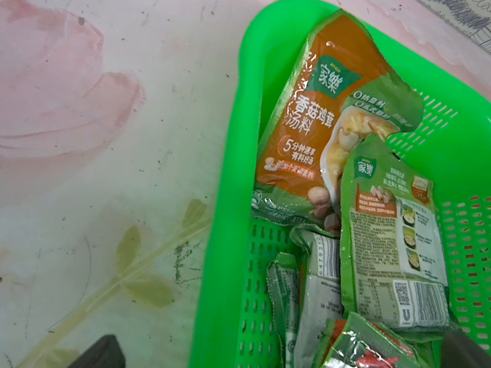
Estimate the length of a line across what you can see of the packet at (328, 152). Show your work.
Real size ≈ 12.8 cm
Endpoints: (293, 225), (378, 50)
Size in the image = sqrt((378 - 293)^2 + (225 - 50)^2) = 195 px
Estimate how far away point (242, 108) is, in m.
0.152
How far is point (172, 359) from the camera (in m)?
0.191
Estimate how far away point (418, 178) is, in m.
0.312
